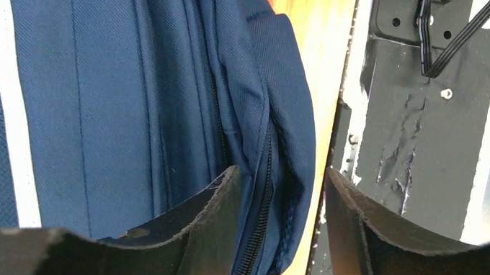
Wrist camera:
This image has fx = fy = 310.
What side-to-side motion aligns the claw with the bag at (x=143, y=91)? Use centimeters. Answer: 6.3 left
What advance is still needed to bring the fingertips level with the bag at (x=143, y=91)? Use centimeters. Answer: 2.3
